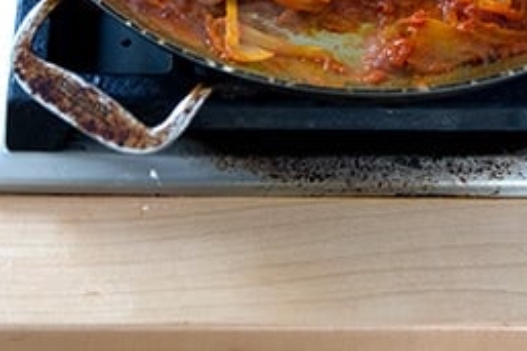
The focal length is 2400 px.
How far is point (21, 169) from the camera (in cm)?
117.0
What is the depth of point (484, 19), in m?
1.195
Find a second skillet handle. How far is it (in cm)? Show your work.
Position in the image: (91, 97)
Opposite edges: (13, 48), (171, 142)
Apparent size = √((171 − 13)² + (142 − 48)²) = 184 px
True size ≈ 8.4 cm
Depth = focal length × true size ÷ apparent size = 2400 × 8.4 ÷ 184 = 109.6 cm
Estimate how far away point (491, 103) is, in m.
1.165
